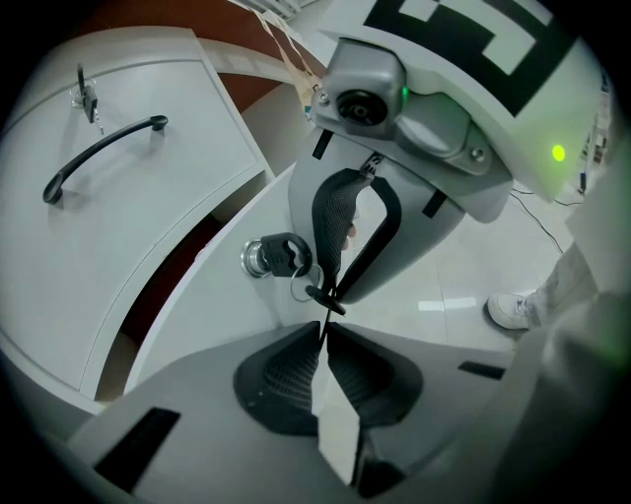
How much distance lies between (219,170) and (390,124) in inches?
6.58

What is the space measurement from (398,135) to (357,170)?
36 millimetres

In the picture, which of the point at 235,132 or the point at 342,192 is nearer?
the point at 342,192

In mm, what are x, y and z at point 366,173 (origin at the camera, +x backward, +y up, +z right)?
(-100, 58, 36)

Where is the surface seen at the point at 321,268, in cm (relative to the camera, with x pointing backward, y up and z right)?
(-12.6, -1.4, 0.4)

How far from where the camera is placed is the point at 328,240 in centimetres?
12.3

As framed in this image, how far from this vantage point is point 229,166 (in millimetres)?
146

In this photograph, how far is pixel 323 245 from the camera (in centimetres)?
12.0

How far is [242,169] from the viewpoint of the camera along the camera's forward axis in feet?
0.535

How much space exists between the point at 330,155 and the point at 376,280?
10.0cm

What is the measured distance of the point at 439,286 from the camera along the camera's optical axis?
0.409m

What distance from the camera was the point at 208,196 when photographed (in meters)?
0.127

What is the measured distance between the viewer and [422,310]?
0.388 m

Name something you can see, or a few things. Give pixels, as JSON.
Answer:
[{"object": "black bar handle", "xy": [98, 148]}]

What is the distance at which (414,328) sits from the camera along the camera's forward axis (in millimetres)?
368

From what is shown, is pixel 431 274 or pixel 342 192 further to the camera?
pixel 431 274

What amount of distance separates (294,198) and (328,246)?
4.9 cm
